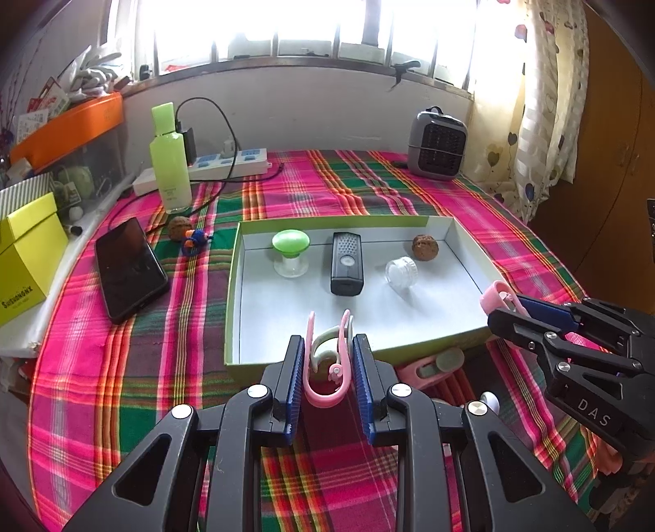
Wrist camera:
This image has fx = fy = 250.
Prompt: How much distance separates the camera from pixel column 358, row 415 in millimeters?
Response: Maybe 149 mm.

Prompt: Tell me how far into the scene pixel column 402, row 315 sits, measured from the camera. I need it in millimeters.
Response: Maybe 208 mm.

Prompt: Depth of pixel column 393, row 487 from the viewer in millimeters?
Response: Pixel column 393, row 487 sits about 113 mm away.

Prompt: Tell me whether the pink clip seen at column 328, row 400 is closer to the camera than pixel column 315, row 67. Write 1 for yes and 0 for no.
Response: 1

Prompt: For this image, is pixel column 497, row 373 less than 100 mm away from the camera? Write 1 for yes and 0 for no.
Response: 0

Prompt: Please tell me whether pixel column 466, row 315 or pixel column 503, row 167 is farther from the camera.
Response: I think pixel column 503, row 167.

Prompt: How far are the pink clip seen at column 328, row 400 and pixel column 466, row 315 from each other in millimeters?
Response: I'd say 173 mm.

